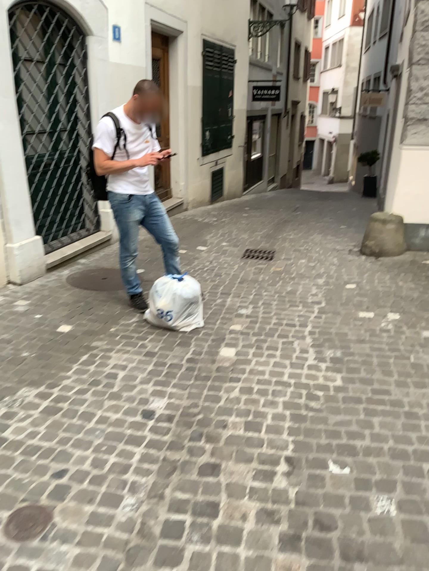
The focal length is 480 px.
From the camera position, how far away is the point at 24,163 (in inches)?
168

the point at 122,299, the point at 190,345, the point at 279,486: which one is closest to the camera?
the point at 279,486

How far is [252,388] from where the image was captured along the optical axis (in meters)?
2.75

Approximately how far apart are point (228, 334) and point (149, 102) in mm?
1729

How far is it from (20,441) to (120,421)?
1.57ft

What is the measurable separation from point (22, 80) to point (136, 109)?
5.16ft

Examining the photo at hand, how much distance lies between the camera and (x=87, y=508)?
1.90 meters

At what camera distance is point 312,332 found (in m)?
3.47

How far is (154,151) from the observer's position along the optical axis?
11.2ft

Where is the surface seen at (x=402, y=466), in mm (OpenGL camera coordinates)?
(820, -802, -2100)

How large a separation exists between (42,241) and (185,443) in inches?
132

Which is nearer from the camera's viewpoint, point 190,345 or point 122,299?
point 190,345

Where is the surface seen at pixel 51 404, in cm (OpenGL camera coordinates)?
(-88, -64, -256)

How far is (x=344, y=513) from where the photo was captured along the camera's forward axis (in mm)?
1860

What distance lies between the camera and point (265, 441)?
7.50ft

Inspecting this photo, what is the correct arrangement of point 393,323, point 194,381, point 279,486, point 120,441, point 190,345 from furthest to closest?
point 393,323 → point 190,345 → point 194,381 → point 120,441 → point 279,486

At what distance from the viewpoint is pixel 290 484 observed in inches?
79.4

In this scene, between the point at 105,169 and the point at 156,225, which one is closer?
the point at 105,169

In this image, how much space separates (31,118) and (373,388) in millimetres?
3755

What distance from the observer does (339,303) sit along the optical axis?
401 cm

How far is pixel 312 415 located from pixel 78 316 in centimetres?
202

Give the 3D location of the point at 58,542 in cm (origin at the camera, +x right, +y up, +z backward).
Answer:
(-57, -94, -175)

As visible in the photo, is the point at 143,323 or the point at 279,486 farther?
the point at 143,323
